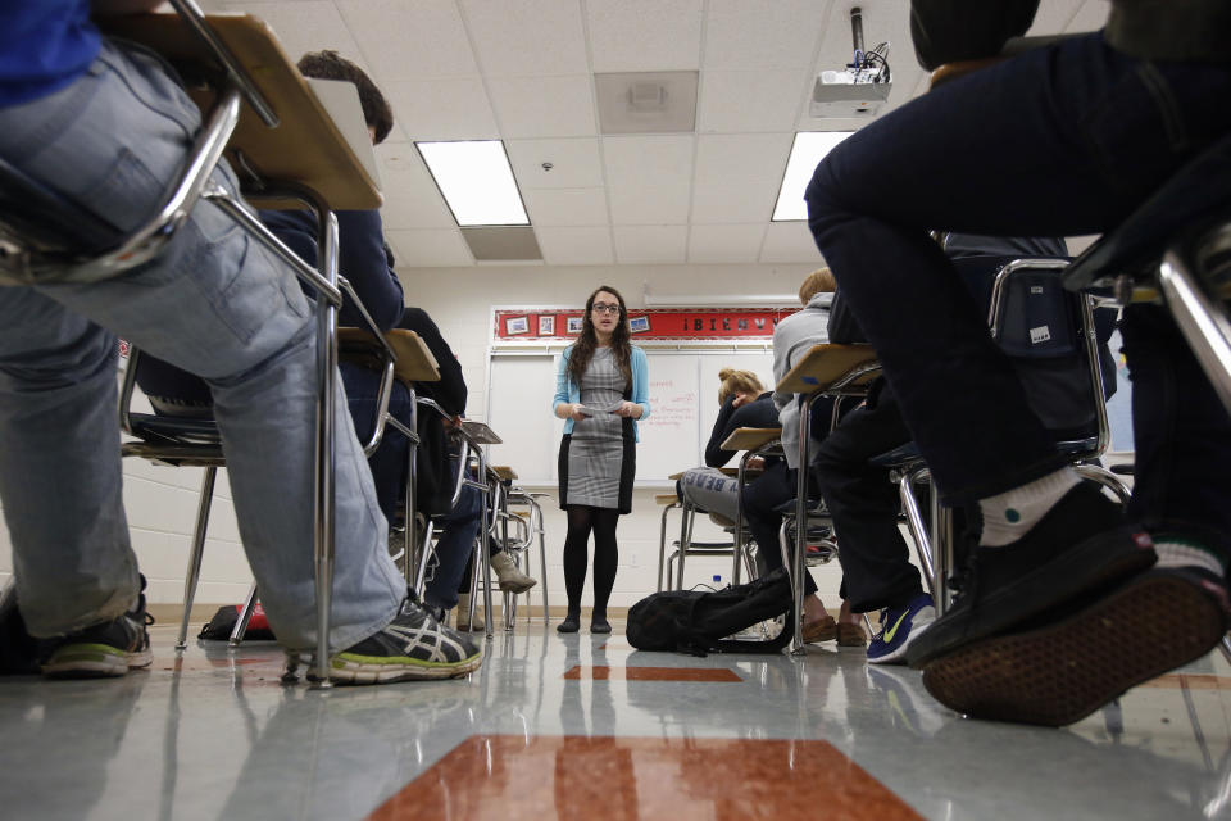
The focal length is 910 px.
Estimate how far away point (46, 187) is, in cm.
86.2
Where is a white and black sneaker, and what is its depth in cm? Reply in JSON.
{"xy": [407, 652], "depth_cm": 132.0}
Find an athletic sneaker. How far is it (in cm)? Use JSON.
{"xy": [1040, 572], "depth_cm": 94.2}
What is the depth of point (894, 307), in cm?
108.1
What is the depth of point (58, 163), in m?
0.854
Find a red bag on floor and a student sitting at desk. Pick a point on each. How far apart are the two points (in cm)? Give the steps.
Red bag on floor: at (228, 621), depth ≈ 250.2 cm
Student sitting at desk: at (782, 473), depth ≈ 271.7 cm
Offset in the image plane ≈ 160.8 cm
Depth offset = 271.7 − 250.2 = 21.5 cm
Total distance = √(offset in the image plane² + depth offset²) = √(160.8² + 21.5²) = 162.2 cm
